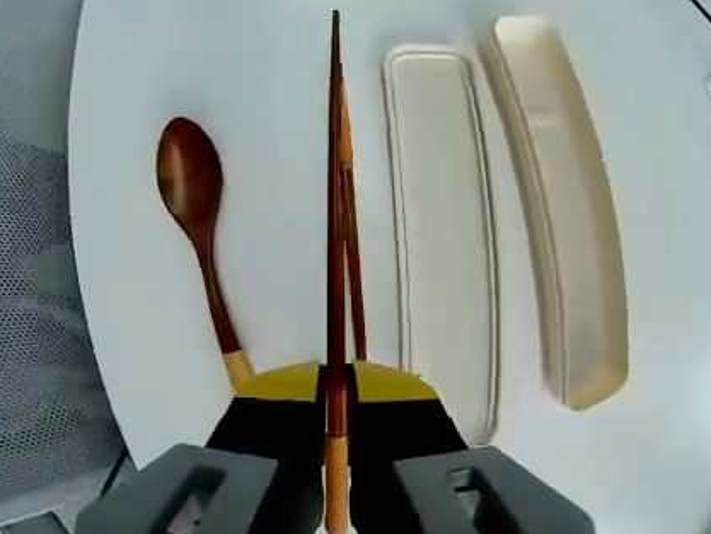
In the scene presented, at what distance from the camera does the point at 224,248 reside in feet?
0.620

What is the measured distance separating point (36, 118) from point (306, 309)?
0.258 m

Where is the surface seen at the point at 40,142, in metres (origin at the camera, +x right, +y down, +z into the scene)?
(-0.246, -0.084, 0.188)

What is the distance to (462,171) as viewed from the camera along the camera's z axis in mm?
191

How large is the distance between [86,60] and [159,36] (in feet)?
0.233

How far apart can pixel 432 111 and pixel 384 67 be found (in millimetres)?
39

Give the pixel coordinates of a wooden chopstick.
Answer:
[336, 231]

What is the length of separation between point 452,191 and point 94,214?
0.222m

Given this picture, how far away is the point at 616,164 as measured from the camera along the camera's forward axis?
0.640 ft

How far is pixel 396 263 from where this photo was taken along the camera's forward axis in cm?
19.2

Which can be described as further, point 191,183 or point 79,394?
point 79,394

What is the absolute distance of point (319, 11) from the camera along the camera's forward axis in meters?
0.190

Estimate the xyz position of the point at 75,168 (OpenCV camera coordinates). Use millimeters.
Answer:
(-191, -59, 186)

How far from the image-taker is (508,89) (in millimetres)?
177

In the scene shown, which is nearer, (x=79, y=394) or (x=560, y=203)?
(x=560, y=203)

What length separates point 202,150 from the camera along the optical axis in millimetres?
175

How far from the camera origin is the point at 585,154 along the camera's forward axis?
0.178m
